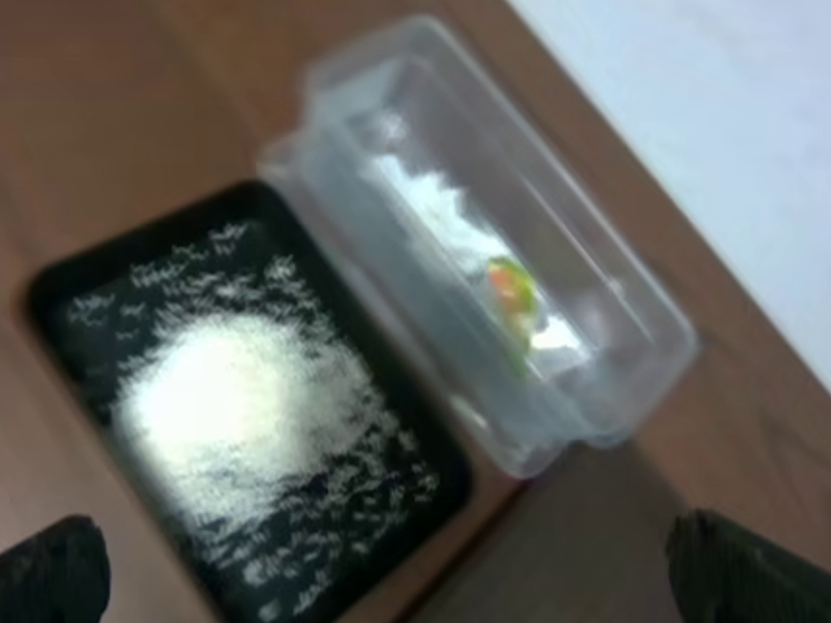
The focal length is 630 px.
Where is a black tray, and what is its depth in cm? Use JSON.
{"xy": [278, 604], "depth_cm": 38.5}
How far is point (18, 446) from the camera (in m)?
0.371
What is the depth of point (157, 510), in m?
0.380
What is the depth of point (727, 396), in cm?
58.5
